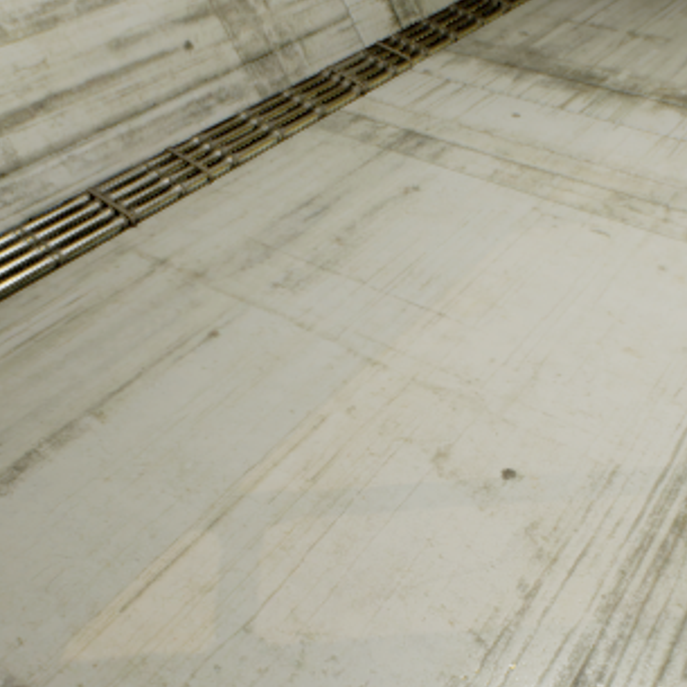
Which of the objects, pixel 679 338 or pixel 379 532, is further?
pixel 679 338

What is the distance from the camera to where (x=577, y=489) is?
239 cm

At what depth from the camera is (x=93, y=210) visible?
151 inches

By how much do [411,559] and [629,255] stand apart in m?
2.09

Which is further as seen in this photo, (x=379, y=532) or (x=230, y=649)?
(x=379, y=532)

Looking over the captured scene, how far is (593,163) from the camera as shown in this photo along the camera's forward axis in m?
4.30

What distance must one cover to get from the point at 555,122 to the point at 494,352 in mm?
2313

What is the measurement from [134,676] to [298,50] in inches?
168

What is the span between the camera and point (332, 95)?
16.3ft

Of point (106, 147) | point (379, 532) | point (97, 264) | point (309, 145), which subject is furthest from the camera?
point (309, 145)

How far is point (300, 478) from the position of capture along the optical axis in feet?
8.11

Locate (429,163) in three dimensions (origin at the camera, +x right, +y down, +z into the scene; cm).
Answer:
(49, -97, 434)

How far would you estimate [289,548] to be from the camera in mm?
2237

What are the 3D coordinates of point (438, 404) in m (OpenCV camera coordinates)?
(0.37, 0.24, 2.75)

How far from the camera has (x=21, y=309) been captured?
10.9 feet

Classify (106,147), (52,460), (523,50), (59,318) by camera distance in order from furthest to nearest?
(523,50)
(106,147)
(59,318)
(52,460)

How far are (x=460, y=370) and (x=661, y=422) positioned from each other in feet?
2.58

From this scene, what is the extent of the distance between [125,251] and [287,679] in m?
2.41

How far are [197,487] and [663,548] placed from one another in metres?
1.56

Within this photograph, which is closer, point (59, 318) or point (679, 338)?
point (679, 338)

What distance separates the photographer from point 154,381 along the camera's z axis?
2907mm

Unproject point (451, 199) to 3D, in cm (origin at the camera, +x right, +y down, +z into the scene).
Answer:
(58, -72, 401)

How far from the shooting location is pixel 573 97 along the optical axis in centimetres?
503
